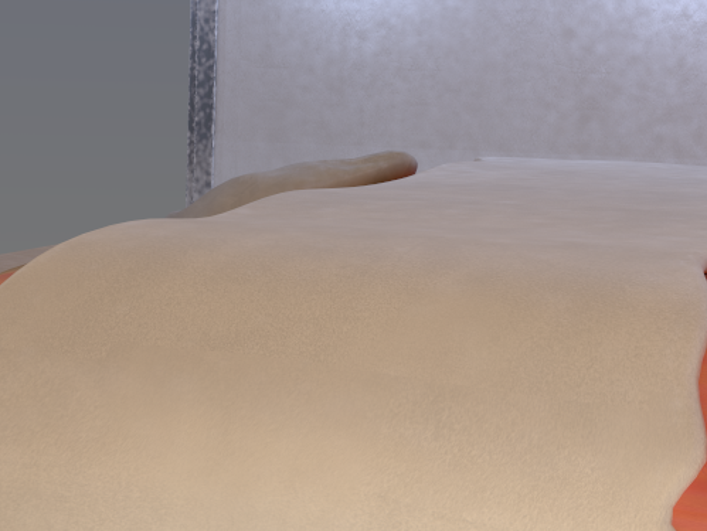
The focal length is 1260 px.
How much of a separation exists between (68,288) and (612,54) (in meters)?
3.03

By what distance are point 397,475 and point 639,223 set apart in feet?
1.60

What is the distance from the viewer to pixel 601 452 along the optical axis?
701 mm

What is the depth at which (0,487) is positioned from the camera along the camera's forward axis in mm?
768

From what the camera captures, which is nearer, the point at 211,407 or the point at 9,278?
the point at 211,407

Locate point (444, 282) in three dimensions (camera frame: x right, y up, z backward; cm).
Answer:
(6, -1, -82)

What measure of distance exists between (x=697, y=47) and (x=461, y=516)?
123 inches

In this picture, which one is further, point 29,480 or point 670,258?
point 670,258

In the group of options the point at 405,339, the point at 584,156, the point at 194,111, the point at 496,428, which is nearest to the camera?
the point at 496,428

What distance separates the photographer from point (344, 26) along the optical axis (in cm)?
389

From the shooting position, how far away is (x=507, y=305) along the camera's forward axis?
0.79m

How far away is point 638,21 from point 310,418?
3107 mm

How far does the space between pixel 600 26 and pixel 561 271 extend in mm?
2974

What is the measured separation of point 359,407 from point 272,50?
3329 mm

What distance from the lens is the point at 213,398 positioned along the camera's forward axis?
764 mm

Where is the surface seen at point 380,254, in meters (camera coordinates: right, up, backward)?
(0.02, 0.01, -0.87)

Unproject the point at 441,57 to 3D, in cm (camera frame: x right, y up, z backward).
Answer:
(27, 63, -381)

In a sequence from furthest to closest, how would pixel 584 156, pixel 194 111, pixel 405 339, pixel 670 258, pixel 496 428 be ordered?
pixel 194 111 → pixel 584 156 → pixel 670 258 → pixel 405 339 → pixel 496 428

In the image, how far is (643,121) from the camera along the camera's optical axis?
366cm

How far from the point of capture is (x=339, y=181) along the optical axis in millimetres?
1903

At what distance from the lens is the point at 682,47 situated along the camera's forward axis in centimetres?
360

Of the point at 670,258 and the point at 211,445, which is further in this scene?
the point at 670,258

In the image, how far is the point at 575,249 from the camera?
35.3 inches
